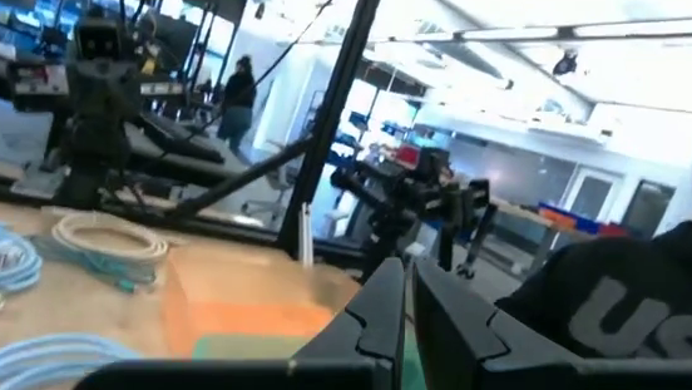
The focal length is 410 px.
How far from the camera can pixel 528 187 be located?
4525 mm

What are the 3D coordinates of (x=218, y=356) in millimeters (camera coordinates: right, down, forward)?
(-110, 140, 354)

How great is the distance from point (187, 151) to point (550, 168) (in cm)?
431.5

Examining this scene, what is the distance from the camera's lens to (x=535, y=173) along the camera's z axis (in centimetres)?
450.8

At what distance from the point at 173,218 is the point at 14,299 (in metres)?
0.350

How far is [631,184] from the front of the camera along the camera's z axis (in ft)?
13.571

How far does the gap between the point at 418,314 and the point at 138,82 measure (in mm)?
552

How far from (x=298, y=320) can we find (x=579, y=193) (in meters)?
4.589

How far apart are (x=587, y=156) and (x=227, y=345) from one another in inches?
191.68

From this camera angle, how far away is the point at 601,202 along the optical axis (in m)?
4.244

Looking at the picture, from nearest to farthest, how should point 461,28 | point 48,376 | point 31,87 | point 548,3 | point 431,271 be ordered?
1. point 431,271
2. point 48,376
3. point 31,87
4. point 548,3
5. point 461,28

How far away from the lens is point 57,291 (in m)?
0.468

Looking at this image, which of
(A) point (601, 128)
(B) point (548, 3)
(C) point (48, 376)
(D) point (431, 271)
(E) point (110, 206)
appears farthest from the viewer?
(A) point (601, 128)

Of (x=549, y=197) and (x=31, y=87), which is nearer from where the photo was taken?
(x=31, y=87)

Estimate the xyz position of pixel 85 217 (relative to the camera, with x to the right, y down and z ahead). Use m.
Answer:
(-0.403, 0.035, 0.648)

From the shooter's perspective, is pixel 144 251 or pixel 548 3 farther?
pixel 548 3

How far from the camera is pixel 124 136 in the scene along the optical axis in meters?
0.681

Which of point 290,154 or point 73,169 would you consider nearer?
point 73,169

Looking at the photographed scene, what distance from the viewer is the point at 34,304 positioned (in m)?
0.434

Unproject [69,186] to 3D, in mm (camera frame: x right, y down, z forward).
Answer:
(-444, -14, 674)

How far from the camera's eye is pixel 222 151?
1.253m

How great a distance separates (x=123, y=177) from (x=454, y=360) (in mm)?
776

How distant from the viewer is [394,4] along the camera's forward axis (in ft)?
12.743
